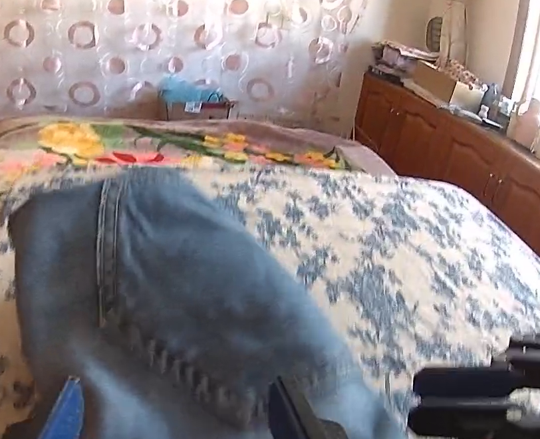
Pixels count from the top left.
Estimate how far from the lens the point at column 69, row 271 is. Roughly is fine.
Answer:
17 cm.
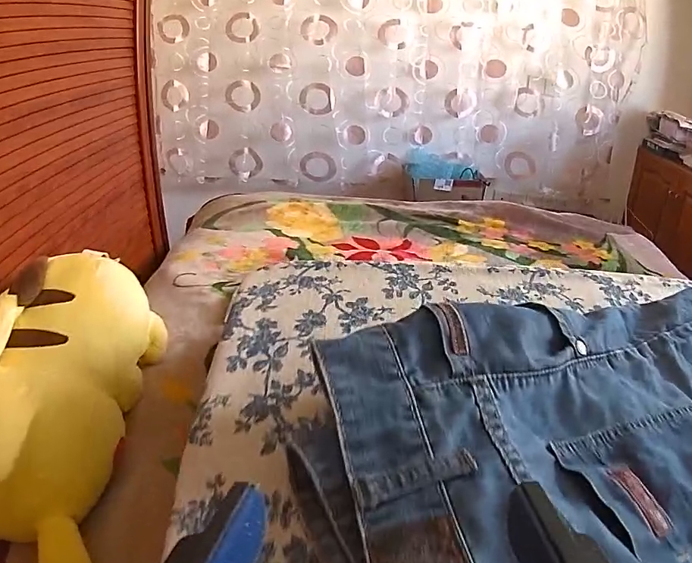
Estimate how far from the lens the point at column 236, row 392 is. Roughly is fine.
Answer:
30 cm.
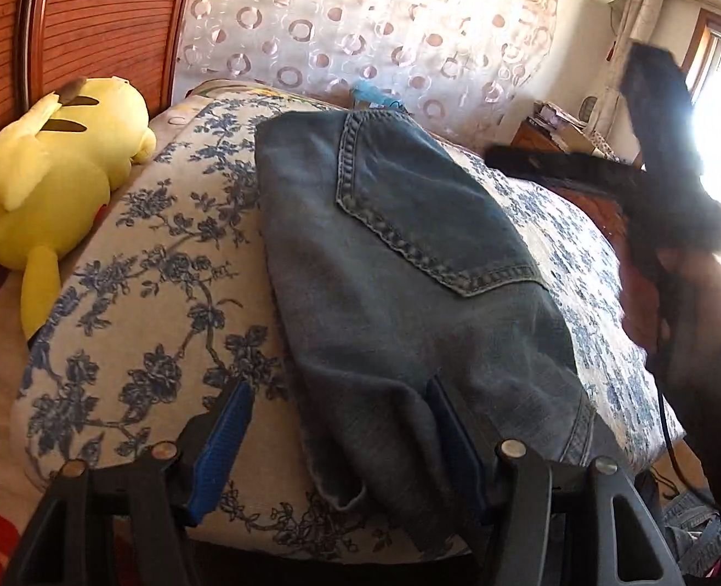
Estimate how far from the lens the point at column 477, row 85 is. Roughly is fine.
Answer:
180 cm.
